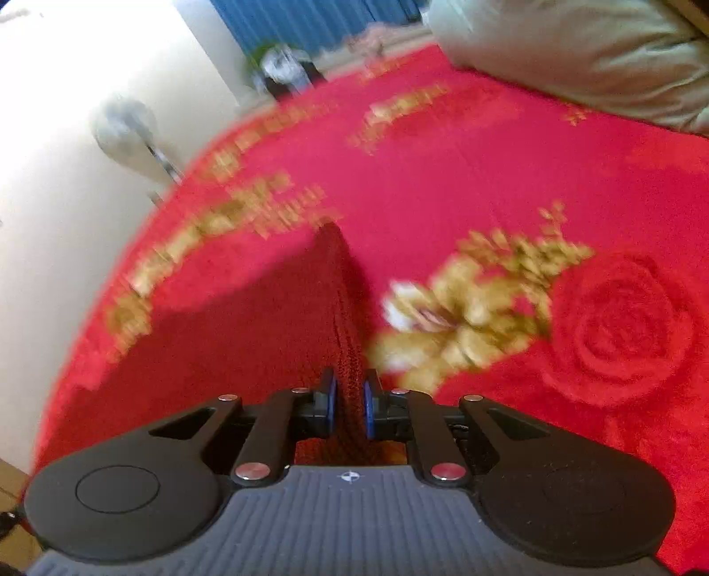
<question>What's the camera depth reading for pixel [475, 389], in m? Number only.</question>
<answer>0.215</answer>
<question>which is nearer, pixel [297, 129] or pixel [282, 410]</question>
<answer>pixel [282, 410]</answer>
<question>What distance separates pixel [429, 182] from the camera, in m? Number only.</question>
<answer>0.407</answer>
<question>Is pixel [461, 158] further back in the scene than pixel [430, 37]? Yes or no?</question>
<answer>No.</answer>
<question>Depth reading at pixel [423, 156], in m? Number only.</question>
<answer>0.461</answer>
